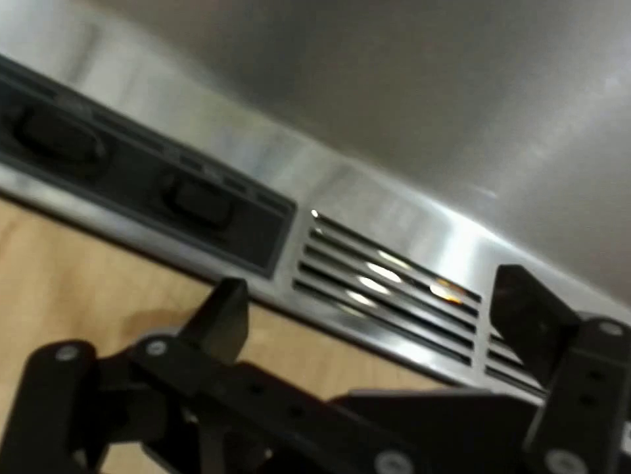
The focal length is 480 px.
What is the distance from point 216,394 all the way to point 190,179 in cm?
8.4

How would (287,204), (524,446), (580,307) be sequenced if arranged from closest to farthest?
(524,446) < (287,204) < (580,307)

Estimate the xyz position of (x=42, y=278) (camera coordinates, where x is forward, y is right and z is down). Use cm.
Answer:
(13.3, -7.9, 1.2)

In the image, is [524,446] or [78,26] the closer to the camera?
[524,446]

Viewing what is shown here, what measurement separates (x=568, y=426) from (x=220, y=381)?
6.0cm

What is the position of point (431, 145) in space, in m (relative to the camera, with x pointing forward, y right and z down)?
(0.181, 0.042, -0.034)

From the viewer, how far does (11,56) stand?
0.139m

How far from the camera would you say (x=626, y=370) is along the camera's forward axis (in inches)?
3.92

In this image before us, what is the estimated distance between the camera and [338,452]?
2.82 inches

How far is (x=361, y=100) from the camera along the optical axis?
0.554ft

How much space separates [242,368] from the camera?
9.3 centimetres

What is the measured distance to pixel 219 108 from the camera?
16.8 cm

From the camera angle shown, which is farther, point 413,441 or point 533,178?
point 533,178

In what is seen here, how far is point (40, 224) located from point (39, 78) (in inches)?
1.78

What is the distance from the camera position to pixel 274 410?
83mm

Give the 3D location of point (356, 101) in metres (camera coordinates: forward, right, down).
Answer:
(0.170, 0.014, -0.047)

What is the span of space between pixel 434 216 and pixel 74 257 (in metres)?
0.138

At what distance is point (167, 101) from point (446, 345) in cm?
13.9

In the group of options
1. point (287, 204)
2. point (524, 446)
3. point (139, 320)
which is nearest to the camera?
point (524, 446)

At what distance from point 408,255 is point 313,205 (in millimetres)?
45

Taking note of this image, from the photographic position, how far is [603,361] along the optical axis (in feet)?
0.336

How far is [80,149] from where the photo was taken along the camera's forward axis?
0.142 metres

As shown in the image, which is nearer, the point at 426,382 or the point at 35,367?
the point at 35,367
